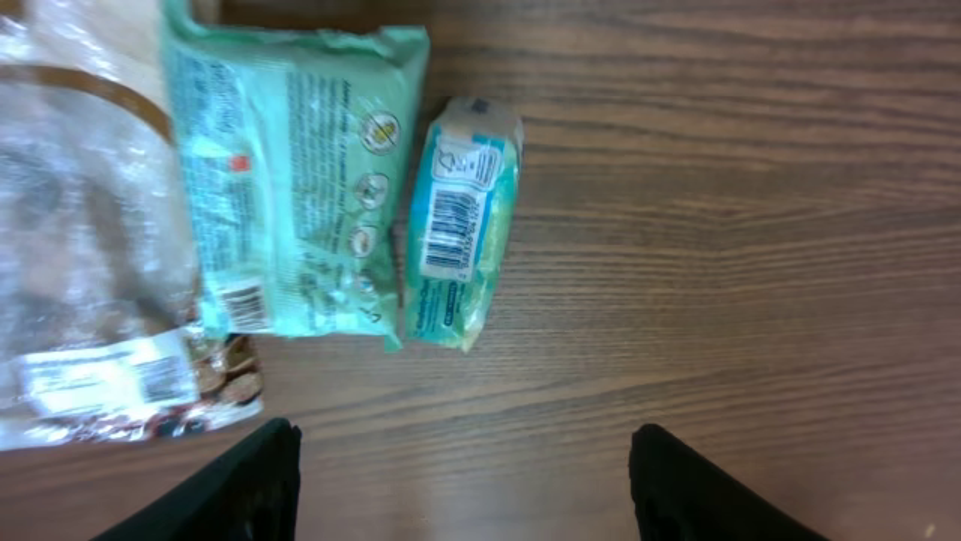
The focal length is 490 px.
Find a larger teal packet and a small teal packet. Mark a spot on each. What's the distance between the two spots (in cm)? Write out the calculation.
Larger teal packet: pixel (293, 179), depth: about 15.5 cm
Small teal packet: pixel (457, 226), depth: about 14.4 cm
Gap across the image: about 5.5 cm
Depth gap = 15.5 - 14.4 = 1.1 cm
Straight-line distance = sqrt(gap across the image^2 + depth gap^2) = sqrt(5.5^2 + 1.1^2) = 5.6 cm
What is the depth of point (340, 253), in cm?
17.0
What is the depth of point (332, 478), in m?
0.268
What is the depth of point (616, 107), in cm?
17.8
